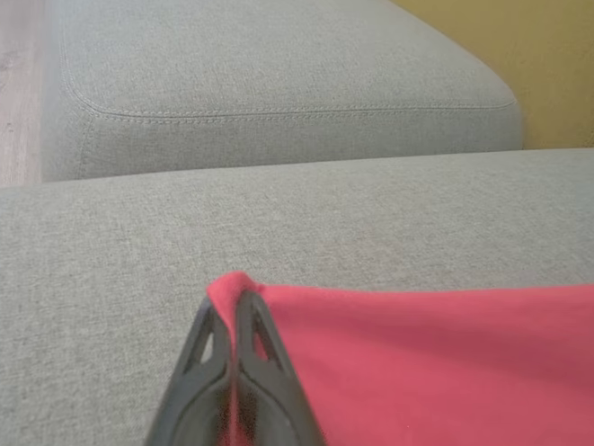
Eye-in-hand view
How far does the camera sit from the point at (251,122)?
426 mm.

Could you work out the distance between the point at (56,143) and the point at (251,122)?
191 mm.

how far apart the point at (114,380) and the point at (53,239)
89 mm.

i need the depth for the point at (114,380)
143 mm.

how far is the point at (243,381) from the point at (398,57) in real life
525 mm.

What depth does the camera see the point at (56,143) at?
406 mm.

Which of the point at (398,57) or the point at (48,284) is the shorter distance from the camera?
The point at (48,284).

